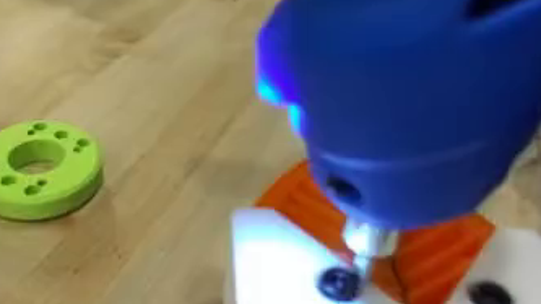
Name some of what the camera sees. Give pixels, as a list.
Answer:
- small screw (340,283)

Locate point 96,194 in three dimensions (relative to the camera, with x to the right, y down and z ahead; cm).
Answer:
(-12.1, 2.9, 40.1)

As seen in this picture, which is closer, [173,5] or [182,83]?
[182,83]

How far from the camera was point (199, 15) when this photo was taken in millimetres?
635

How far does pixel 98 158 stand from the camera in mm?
399

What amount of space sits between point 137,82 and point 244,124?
110mm

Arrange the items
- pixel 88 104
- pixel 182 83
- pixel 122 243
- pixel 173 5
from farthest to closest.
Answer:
pixel 173 5
pixel 182 83
pixel 88 104
pixel 122 243

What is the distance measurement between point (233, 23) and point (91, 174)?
298 millimetres

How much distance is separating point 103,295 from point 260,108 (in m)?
0.229

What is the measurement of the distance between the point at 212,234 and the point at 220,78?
0.639 feet

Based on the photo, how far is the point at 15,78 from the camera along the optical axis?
49.8 cm

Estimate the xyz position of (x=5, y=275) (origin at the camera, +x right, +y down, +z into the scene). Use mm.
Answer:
(-156, 73, 336)

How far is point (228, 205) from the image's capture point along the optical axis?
40.9 cm

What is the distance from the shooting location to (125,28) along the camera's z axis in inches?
23.36

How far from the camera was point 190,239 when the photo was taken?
379 millimetres

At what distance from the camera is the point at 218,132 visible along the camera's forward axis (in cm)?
47.5

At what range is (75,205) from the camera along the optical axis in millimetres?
380

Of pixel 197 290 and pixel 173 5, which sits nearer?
pixel 197 290
